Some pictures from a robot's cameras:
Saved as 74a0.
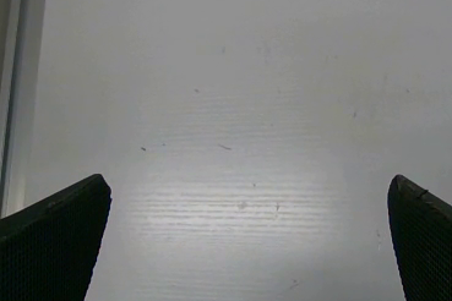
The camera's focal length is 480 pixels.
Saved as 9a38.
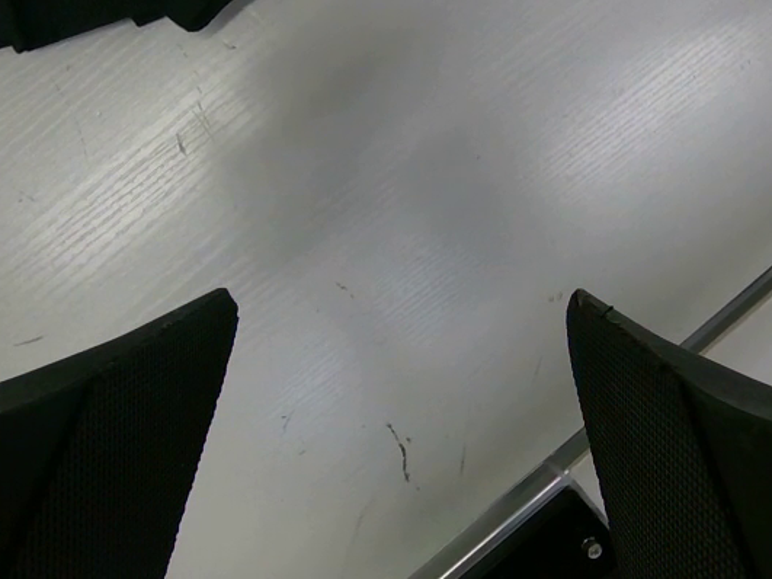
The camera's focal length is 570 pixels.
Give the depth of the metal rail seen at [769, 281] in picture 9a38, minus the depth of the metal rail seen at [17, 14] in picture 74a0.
-0.13 m.
